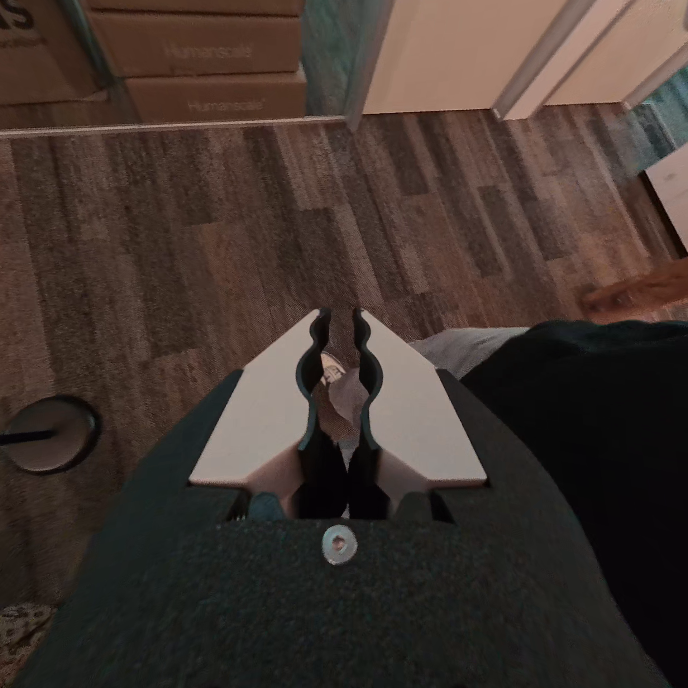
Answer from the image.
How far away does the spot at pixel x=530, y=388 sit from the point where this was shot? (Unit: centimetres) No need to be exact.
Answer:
22
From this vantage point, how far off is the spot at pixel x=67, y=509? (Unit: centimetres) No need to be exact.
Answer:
92
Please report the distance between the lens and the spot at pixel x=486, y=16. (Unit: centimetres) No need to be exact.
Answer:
124
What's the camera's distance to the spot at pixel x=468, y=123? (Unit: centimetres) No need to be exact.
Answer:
169
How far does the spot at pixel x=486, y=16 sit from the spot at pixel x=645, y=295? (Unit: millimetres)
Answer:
1417
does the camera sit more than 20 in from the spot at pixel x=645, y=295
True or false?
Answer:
True
